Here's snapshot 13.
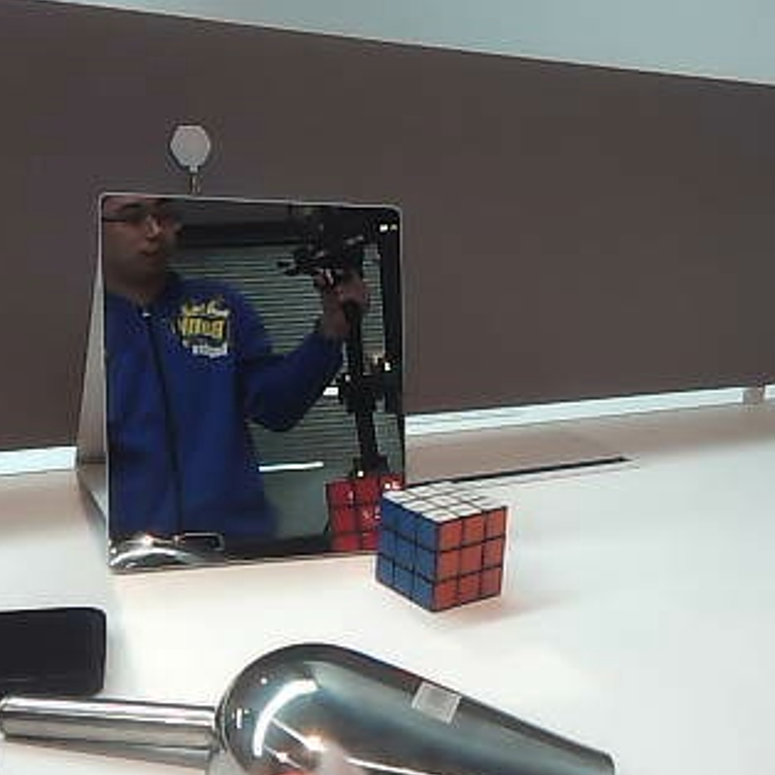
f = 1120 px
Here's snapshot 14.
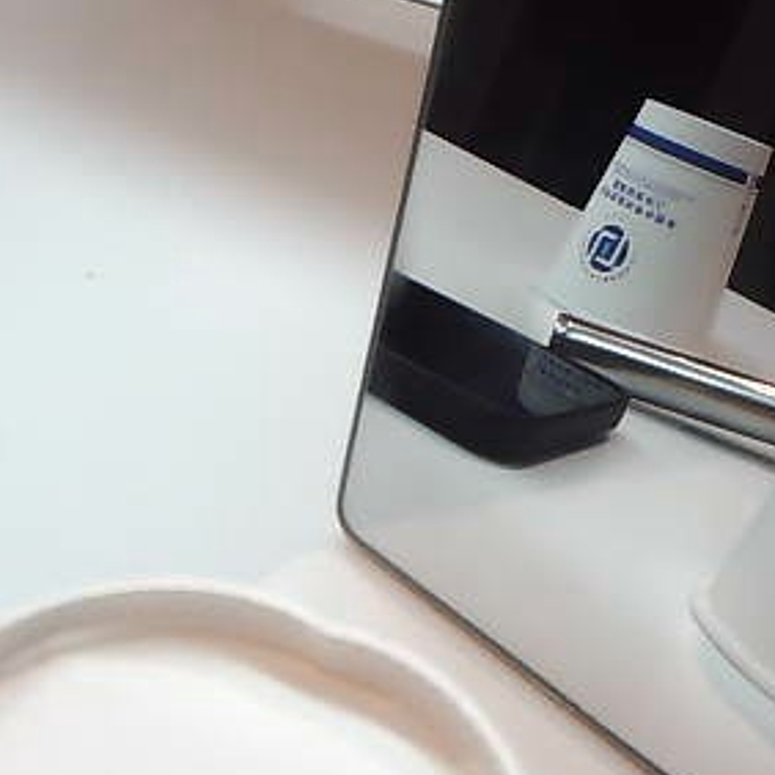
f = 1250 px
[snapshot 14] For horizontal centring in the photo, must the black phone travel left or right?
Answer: left
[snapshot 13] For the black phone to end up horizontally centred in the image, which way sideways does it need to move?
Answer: right
